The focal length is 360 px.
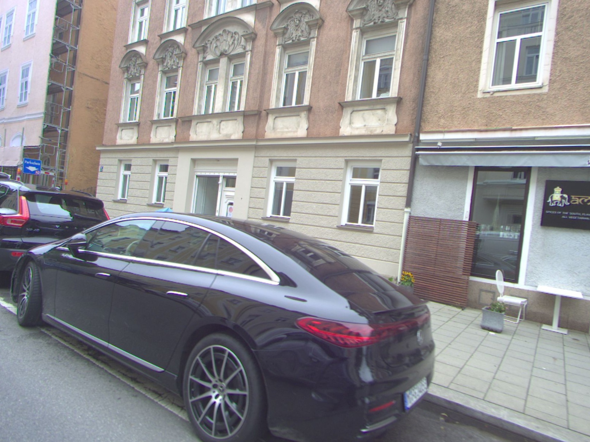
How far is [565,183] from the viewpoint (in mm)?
6953

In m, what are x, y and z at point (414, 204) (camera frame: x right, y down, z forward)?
(2.93, -0.40, 8.78)

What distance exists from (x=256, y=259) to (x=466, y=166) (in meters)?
7.05

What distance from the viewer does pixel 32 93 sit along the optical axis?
19.6 m

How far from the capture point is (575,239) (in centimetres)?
684

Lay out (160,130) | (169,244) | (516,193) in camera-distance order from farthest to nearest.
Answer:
(160,130)
(516,193)
(169,244)

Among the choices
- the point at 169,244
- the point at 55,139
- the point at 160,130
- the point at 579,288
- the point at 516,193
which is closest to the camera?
the point at 169,244

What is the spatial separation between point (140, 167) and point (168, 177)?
2.13 metres

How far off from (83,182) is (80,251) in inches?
752

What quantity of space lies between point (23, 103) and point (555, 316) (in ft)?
81.5

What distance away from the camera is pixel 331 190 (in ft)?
33.3

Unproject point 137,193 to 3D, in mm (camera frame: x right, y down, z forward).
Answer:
(-6640, -1096, 15844)

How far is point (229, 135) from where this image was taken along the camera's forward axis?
12.6 m

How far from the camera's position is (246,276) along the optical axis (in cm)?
475

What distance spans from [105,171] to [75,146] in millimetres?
3995

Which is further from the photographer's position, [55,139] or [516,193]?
[55,139]

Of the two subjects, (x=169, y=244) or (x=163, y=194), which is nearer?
(x=169, y=244)

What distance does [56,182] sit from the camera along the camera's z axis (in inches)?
753

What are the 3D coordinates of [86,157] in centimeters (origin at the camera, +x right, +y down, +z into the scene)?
(-1119, -328, 2042)

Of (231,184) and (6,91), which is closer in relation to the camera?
(231,184)

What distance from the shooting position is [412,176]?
28.7ft

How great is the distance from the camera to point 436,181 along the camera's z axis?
851 cm

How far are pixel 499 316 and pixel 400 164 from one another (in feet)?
14.1
